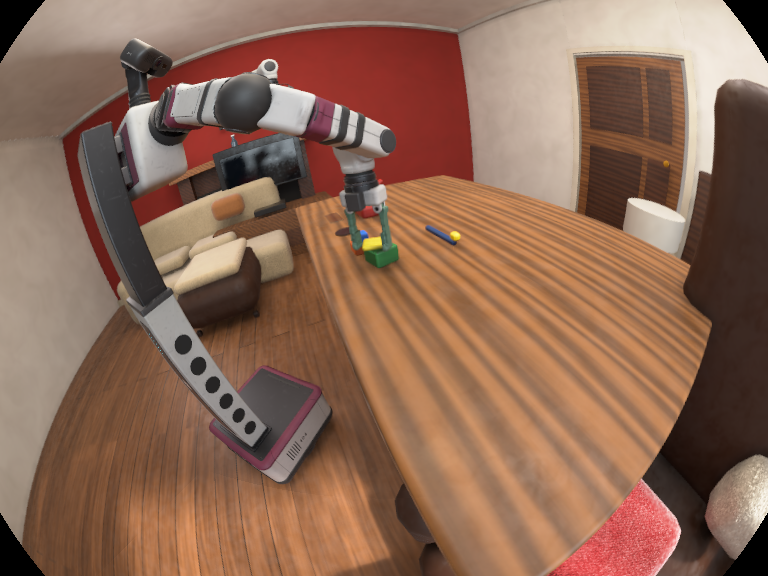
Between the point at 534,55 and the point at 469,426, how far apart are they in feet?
11.965

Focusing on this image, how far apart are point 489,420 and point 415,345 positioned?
153 mm

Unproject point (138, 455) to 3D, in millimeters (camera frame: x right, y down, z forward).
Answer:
(-1432, 977, 864)

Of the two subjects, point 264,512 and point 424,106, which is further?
point 424,106

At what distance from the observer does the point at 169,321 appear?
511mm

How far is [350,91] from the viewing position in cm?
274.5

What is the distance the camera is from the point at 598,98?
150.5cm

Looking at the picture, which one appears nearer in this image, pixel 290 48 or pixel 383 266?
pixel 383 266

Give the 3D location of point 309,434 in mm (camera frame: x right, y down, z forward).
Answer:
(-298, 587, 936)

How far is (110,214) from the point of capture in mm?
346

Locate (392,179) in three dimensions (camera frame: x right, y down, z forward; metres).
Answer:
(0.119, -1.513, 3.530)

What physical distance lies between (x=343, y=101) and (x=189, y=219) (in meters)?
2.328

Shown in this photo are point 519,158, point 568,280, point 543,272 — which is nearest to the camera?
point 568,280

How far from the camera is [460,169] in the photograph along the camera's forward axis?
12.528 ft

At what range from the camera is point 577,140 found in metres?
2.009

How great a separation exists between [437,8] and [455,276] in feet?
12.101

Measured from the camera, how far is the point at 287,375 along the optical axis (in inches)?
42.68

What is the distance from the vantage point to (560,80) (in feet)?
5.945

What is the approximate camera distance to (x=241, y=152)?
232.9 cm

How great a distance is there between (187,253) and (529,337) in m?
3.135

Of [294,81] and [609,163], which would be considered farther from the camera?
[294,81]

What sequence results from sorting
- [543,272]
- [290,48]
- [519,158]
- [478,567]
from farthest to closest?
[519,158] > [290,48] > [543,272] > [478,567]

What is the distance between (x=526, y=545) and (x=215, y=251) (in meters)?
2.540
